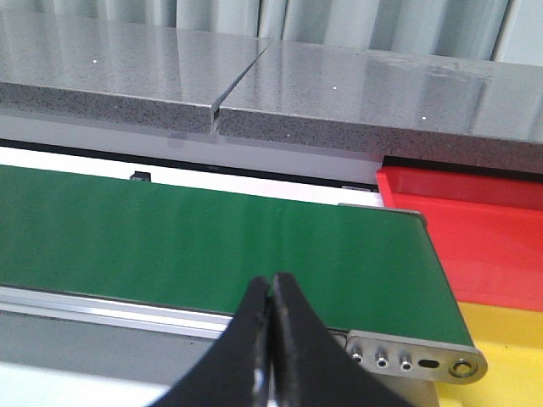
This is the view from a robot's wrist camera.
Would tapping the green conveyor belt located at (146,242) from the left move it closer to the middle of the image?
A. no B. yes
B
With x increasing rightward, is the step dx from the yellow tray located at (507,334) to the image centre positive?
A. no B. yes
A
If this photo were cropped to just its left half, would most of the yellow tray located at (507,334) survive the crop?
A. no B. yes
A
